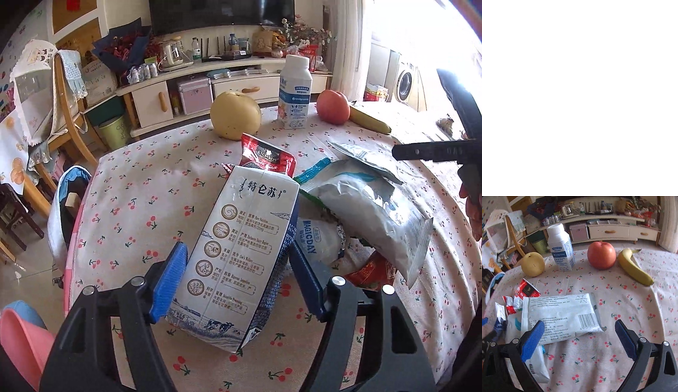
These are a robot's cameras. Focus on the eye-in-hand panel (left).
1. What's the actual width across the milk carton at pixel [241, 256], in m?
0.058 metres.
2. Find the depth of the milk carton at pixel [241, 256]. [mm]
104 millimetres.
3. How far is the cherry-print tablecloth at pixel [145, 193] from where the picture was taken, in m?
0.222 metres.
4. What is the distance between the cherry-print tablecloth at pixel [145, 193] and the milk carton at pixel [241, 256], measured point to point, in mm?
177 millimetres.
